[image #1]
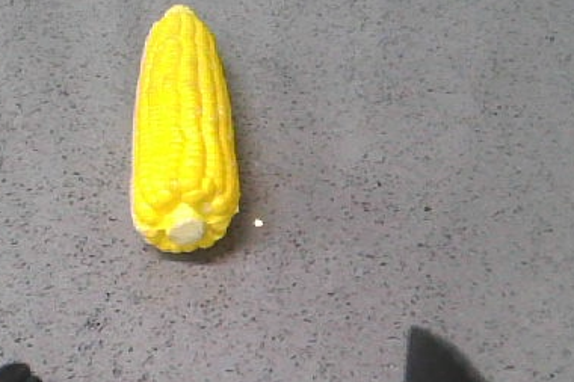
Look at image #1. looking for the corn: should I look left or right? left
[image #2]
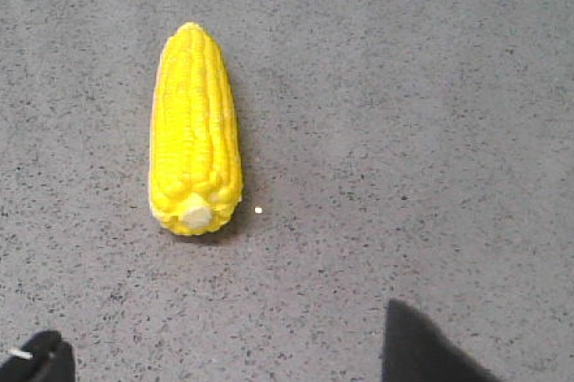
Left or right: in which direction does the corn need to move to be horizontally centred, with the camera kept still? right
